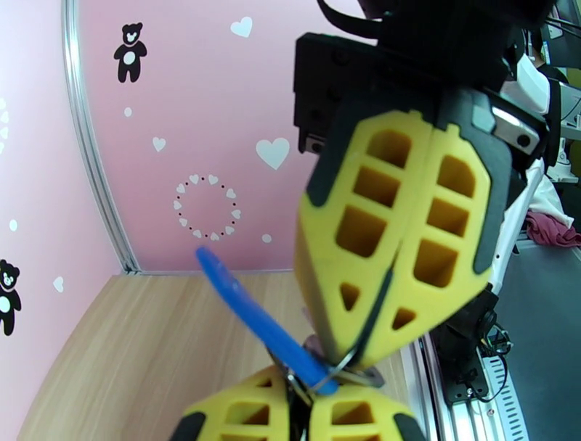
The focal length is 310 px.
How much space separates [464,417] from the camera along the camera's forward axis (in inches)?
11.95

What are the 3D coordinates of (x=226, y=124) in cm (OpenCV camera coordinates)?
(-14.8, -21.6, 59.8)

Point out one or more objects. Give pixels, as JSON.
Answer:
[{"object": "blue key", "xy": [254, 312]}]

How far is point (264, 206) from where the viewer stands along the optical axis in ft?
2.228

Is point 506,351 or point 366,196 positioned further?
point 506,351

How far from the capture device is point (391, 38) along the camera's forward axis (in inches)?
3.56

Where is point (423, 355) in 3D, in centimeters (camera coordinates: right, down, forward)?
(20.1, 20.4, 42.6)

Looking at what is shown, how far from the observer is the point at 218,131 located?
0.606 m

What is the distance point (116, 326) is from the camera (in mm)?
544

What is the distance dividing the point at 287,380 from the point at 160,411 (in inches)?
17.21

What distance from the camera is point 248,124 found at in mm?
594

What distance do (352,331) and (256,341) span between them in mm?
471

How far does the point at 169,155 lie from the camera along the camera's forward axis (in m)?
0.640

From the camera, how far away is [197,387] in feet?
1.357

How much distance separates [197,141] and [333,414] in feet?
2.100

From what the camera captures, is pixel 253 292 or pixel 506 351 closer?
pixel 506 351

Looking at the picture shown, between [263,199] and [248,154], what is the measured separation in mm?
107

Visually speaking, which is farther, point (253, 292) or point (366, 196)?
point (253, 292)
